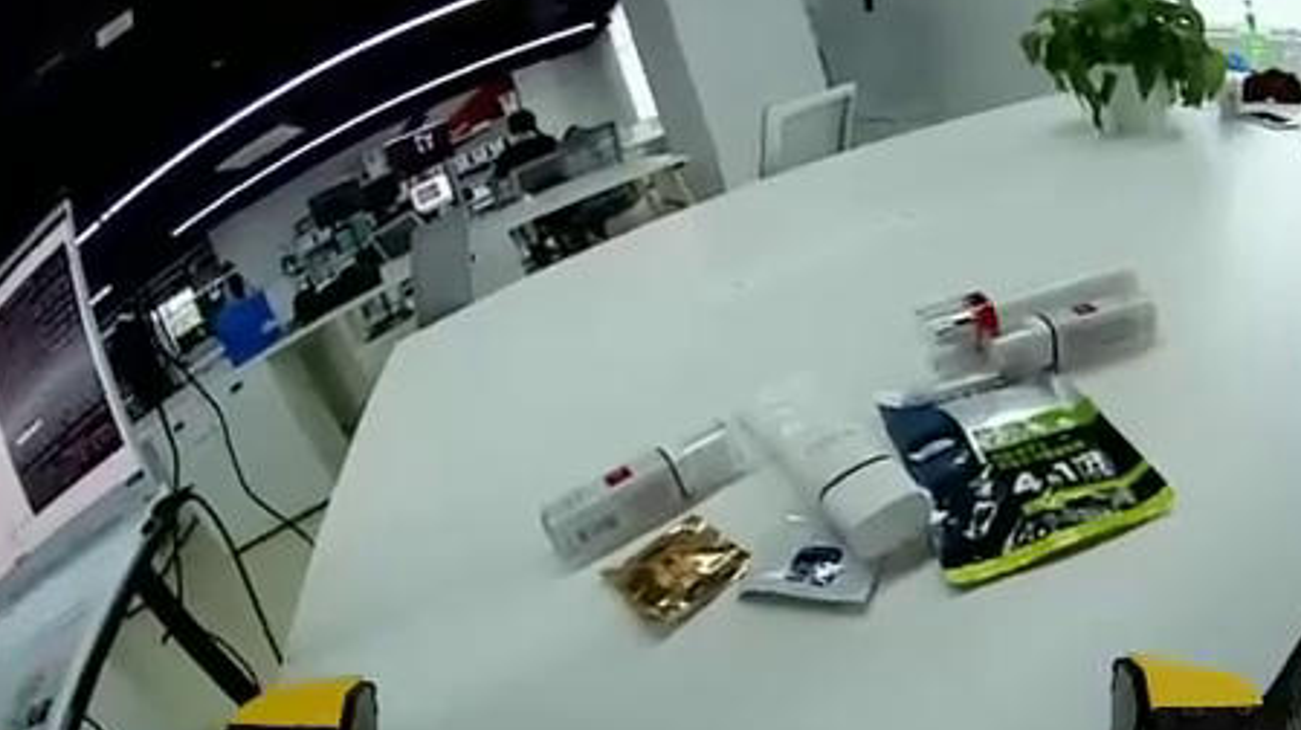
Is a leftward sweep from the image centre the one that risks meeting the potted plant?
No.
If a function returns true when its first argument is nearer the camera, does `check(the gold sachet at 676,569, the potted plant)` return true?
Yes.
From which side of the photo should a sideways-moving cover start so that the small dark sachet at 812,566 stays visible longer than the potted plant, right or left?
Right.
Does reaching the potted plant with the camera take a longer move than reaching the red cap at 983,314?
Yes.
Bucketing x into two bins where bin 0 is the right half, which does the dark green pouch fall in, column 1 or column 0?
Column 0.
